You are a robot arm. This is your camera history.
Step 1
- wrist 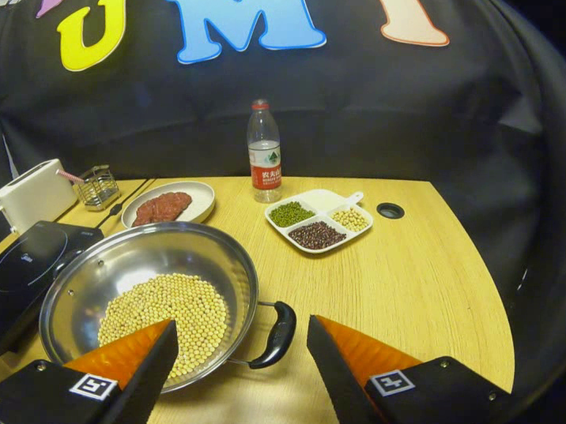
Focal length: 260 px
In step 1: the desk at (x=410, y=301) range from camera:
283 millimeters
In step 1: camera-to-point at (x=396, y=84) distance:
446 millimeters
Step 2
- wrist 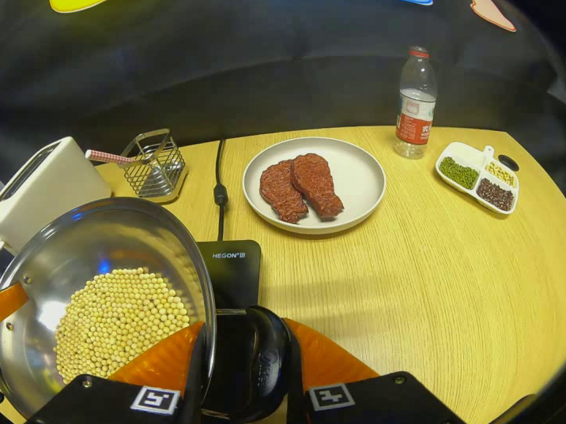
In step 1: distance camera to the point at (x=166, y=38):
423 millimeters
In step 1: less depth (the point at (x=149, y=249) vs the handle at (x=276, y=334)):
The handle at (x=276, y=334)
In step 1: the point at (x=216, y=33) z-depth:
423 millimeters
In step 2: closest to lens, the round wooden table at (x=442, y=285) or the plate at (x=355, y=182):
The round wooden table
